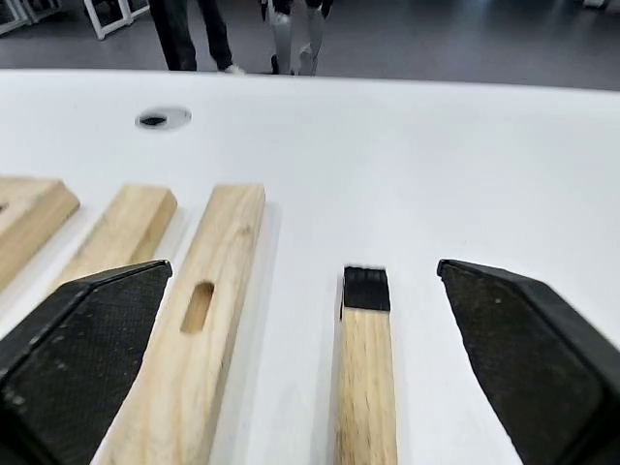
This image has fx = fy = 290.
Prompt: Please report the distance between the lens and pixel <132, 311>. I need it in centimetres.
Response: 8.0 cm

